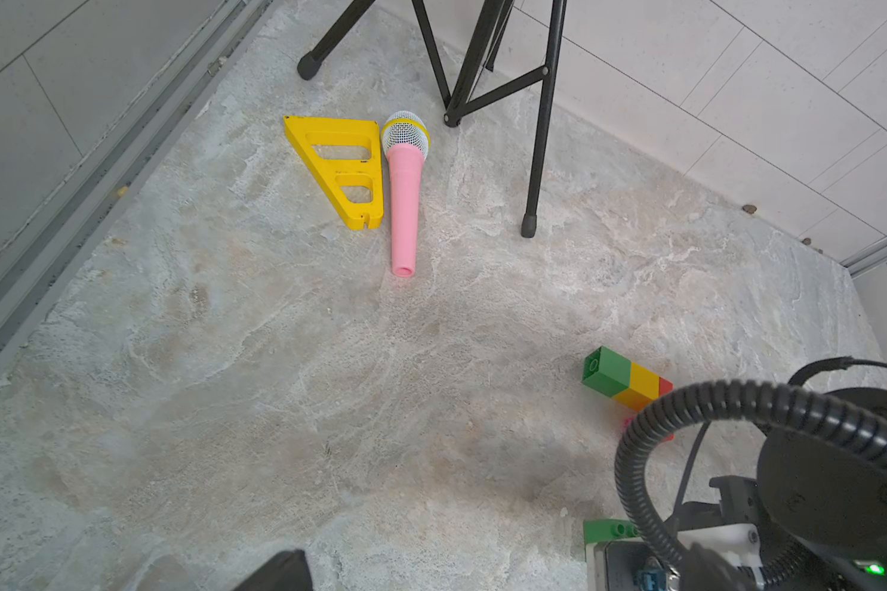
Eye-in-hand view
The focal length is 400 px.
If the gripper were to line up with the green brick at pixel (606,368), would it shift left or right? Reply in plain English. Relative to my fingers, the green brick at pixel (606,368) is on my right.
Report the distance the green brick at pixel (606,368) lies ahead of the fingertips along the gripper's heading. Reply in plain English. Only counting the approach direction, the green brick at pixel (606,368) is forward of the fingertip plane by 28.7 cm.
